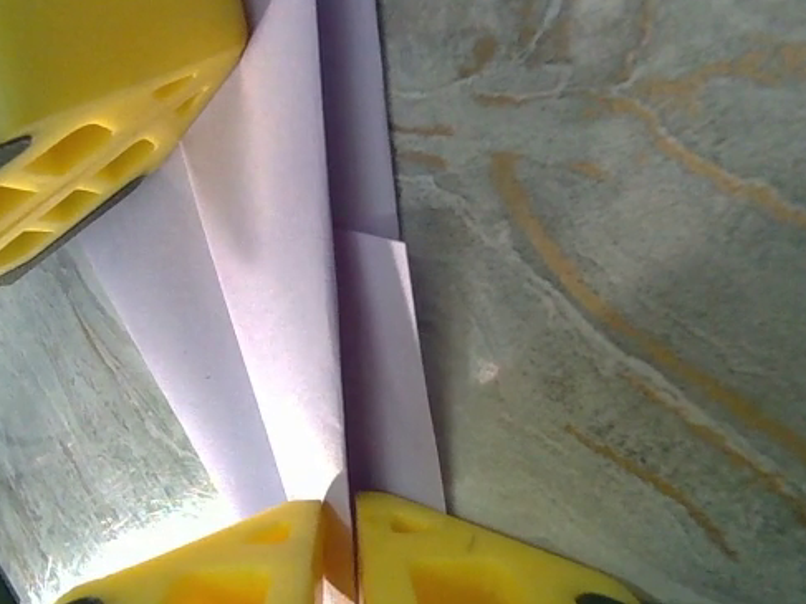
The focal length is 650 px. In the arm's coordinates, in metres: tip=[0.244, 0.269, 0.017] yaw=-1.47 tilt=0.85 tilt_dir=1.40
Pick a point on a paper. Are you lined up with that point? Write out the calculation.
Paper: at (285, 250)
Where the gripper would land if lowered vertically: (343, 528)
Gap right in the picture: about -0.014 m
Gap up in the picture: about 0.039 m
Picture right, in the arm's axes = (cos(yaw), sin(yaw)) = (cos(-1.47), sin(-1.47)) = (0.101, -0.995)
Picture up, in the arm's axes = (-sin(yaw), cos(yaw)) = (0.995, 0.101)
Move = gap right * picture right + gap up * picture up = -0.014 * (0.101, -0.995) + 0.039 * (0.995, 0.101) = (0.037, 0.018) m
New position = tip + move = (0.244, 0.269) + (0.037, 0.018) = (0.281, 0.287) m
Distance to move = sqrt(0.037^2 + 0.018^2) = 0.041 m
Lined up (within 0.02 m)? 0.041 >= 0.02, so no
